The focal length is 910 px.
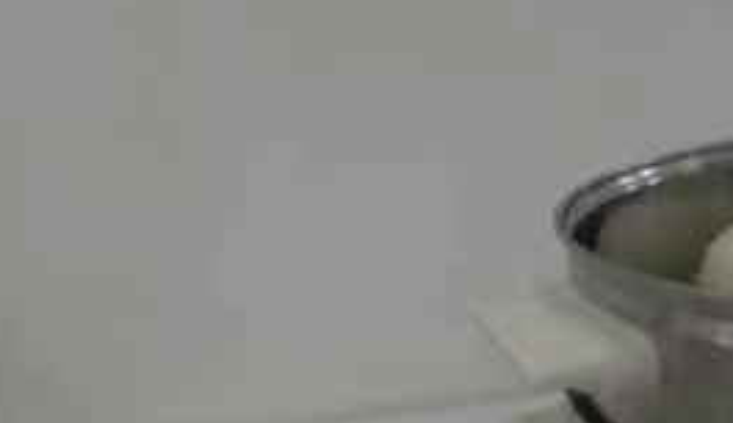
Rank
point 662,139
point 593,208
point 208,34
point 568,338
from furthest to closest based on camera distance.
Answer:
point 662,139 > point 208,34 > point 593,208 > point 568,338

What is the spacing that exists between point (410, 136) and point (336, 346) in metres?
0.17

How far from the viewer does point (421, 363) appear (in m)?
0.72

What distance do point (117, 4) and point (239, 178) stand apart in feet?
0.50

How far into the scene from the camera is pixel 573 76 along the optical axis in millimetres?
687

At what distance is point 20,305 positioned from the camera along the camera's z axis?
2.225ft

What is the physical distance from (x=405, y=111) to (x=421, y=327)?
167 millimetres

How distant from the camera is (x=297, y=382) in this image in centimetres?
71.4

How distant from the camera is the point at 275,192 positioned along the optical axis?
26.82 inches

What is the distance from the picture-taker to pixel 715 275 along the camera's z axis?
47.2 centimetres

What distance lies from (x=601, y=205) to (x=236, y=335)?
0.34m

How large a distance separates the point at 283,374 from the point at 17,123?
28.0 cm

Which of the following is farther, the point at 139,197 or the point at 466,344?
the point at 466,344

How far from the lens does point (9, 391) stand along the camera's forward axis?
2.272 feet

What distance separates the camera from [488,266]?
2.331 feet

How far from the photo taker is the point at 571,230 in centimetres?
42.1

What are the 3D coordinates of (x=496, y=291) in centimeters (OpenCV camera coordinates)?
(9.7, 6.2, 71.5)

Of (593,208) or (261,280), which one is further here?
(261,280)

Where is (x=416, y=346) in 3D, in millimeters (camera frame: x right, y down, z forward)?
(37, 106, 718)

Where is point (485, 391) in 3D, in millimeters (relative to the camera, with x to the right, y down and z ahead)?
(91, 141, 730)

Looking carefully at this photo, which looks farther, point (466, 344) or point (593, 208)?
point (466, 344)

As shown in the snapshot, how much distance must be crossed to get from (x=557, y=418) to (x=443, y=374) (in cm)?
31.6

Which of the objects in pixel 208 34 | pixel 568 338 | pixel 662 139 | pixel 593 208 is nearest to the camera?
pixel 568 338
